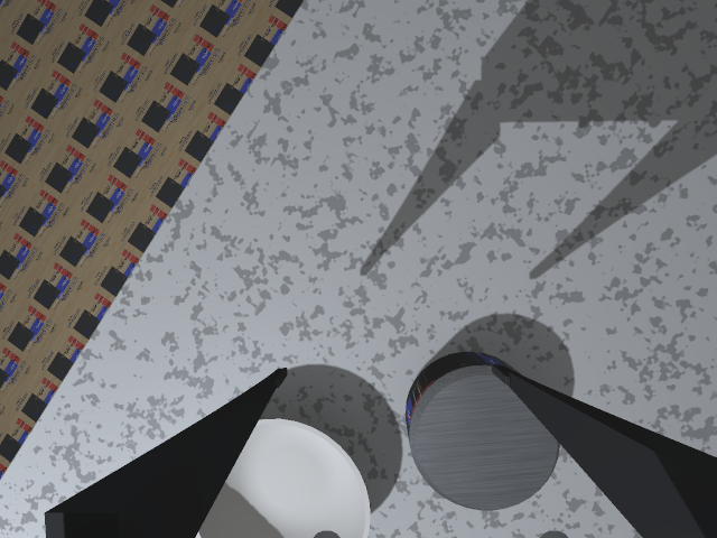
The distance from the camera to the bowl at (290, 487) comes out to 20.7 cm.
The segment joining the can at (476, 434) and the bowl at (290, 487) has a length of 13.6 cm.
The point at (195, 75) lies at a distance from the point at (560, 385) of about 120.6 cm.
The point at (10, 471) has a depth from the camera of 22.8 cm.
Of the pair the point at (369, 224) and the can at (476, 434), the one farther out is the point at (369, 224).
